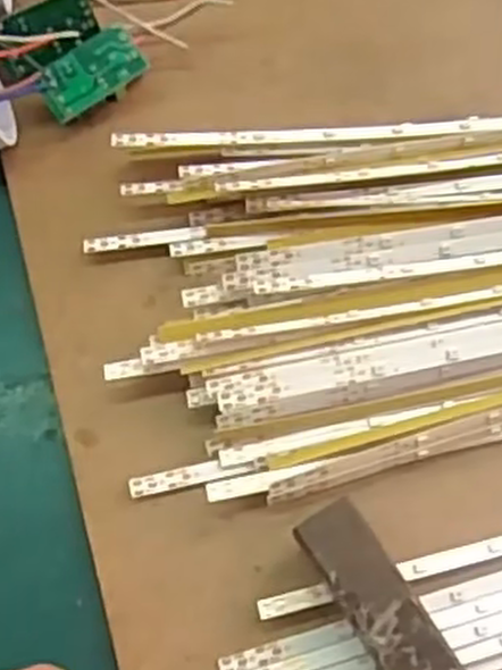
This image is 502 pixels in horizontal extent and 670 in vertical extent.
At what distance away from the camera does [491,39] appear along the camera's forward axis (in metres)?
0.34

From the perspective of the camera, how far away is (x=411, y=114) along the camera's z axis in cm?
33.5

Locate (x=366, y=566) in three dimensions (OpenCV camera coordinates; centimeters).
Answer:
(3.4, 6.8, 25.3)

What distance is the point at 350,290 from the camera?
0.30m

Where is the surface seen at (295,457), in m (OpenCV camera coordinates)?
(0.015, 0.040, 0.284)

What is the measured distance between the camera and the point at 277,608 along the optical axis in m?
0.26

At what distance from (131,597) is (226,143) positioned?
0.16m

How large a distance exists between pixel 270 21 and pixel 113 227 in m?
0.11

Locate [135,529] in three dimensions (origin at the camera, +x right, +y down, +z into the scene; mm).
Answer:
(-37, 62, 282)

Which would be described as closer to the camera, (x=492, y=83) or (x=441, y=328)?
(x=441, y=328)

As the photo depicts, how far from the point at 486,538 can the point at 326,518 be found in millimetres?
58

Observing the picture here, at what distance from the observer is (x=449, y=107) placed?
33.6 cm

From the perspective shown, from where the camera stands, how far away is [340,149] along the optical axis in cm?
31.8

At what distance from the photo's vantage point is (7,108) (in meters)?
0.34

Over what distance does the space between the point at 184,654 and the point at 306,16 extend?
0.795ft

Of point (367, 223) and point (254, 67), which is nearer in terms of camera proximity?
point (367, 223)

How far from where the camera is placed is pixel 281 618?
27.1 cm

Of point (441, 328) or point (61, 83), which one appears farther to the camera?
point (61, 83)

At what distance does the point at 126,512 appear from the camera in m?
0.28

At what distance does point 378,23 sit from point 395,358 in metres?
0.15

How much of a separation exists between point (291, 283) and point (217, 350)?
33 millimetres
